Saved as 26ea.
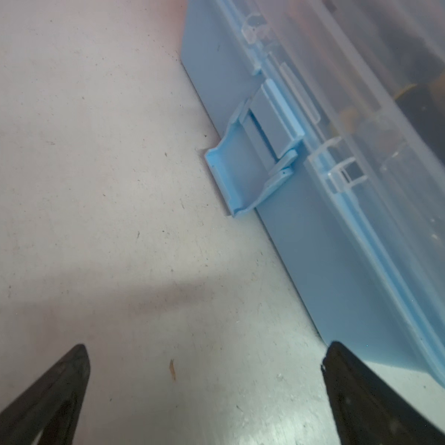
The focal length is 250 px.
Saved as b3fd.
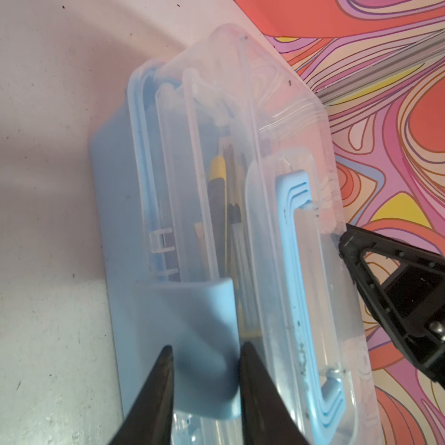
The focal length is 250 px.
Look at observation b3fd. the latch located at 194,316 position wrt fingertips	Left: 3 millimeters; up: 19 millimeters; forward: 3 millimeters.
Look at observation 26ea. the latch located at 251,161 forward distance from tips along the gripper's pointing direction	89 millimeters.
